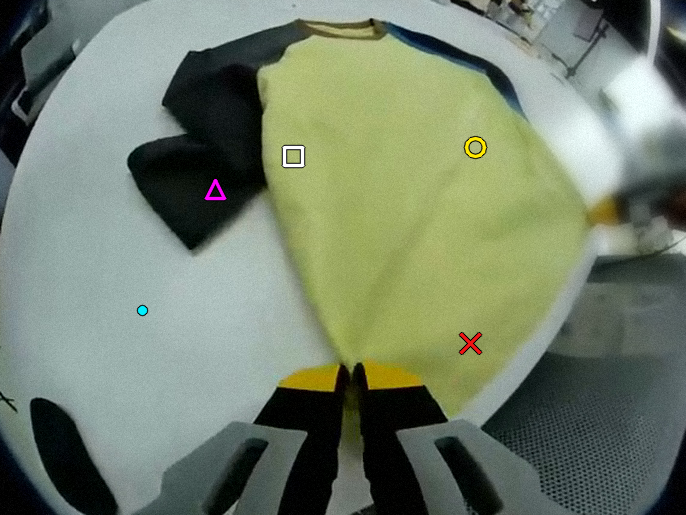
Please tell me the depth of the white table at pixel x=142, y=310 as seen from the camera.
11.1 centimetres
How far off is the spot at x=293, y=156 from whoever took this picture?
15.3 centimetres
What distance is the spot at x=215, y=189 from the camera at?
13.4 centimetres
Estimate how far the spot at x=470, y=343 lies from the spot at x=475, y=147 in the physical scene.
17.9 centimetres
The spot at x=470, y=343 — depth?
14.2 centimetres
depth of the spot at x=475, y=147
20.6 centimetres
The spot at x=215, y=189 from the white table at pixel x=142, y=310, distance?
8.3 centimetres
